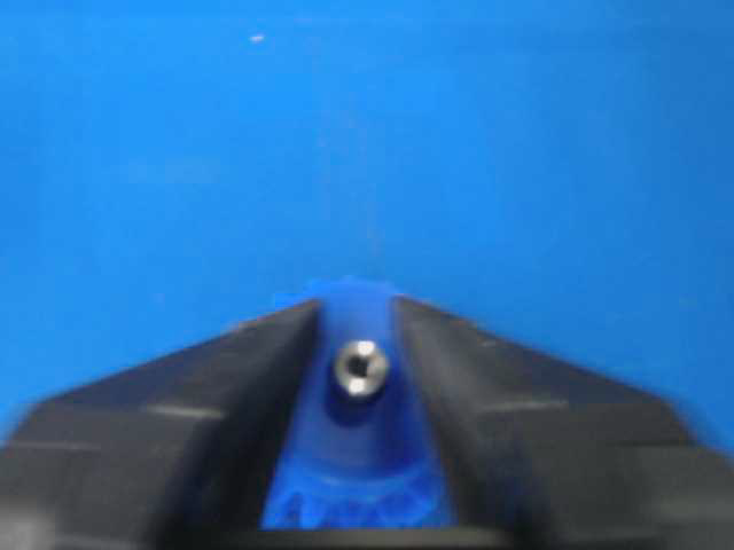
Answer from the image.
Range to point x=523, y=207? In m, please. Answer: 0.245
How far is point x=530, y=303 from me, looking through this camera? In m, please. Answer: 0.229
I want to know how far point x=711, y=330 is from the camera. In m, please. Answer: 0.232
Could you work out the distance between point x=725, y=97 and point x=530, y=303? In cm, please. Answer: 12.3
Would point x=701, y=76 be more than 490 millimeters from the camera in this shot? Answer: No.
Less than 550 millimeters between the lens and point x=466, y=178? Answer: Yes.
